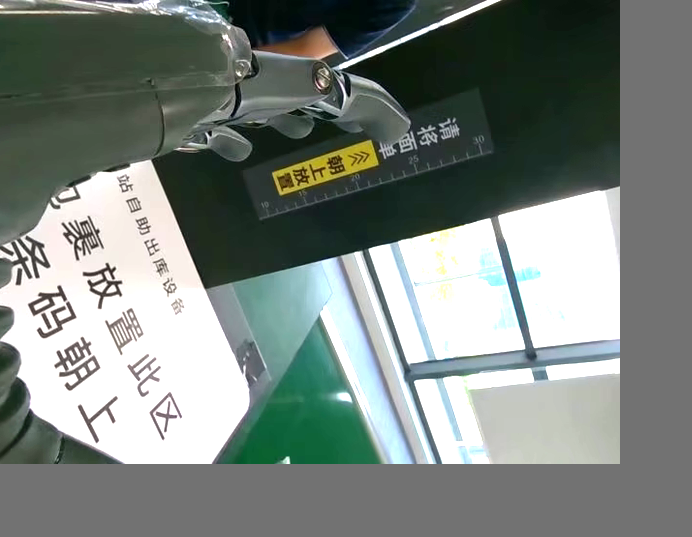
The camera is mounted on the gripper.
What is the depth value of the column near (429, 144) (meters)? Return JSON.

{"value_m": 0.284}

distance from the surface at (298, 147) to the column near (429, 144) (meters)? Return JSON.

{"value_m": 0.095}

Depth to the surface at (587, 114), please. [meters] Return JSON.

{"value_m": 0.250}

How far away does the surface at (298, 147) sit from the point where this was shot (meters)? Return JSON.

{"value_m": 0.315}

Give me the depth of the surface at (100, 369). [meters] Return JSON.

{"value_m": 0.265}

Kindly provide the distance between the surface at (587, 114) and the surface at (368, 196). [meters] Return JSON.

{"value_m": 0.143}

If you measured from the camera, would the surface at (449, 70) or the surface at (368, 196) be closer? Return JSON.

{"value": "surface at (449, 70)"}

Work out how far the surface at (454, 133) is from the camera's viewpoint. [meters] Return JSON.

{"value_m": 0.277}

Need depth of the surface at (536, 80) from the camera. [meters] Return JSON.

{"value_m": 0.253}

